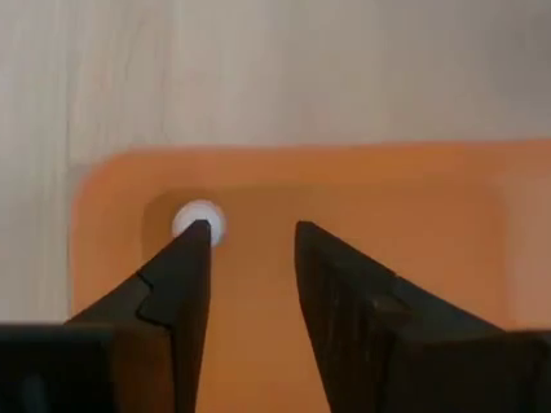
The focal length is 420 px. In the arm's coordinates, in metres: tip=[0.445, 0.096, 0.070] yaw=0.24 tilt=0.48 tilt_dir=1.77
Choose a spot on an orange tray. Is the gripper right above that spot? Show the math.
Orange tray: at (410, 218)
Going straight down, the gripper lands at: (235, 244)
Error right in the picture ≈ 0.080 m
Error up in the picture ≈ 0.012 m
Picture right, in the arm's axes = (cos(yaw), sin(yaw)) = (cos(0.24), sin(0.24)) = (0.971, 0.238)
Picture up, in the arm's axes = (-sin(yaw), cos(yaw)) = (-0.238, 0.971)
Move = error right · picture right + error up · picture up = 0.080 · (0.971, 0.238) + 0.012 · (-0.238, 0.971) = (0.075, 0.031) m
New position = tip + move = (0.445, 0.096) + (0.075, 0.031) = (0.520, 0.127) m
Distance to move = √(0.075² + 0.031²) = 0.081 m
Lined up (within 0.02 m)? 0.081 ≥ 0.02, so no
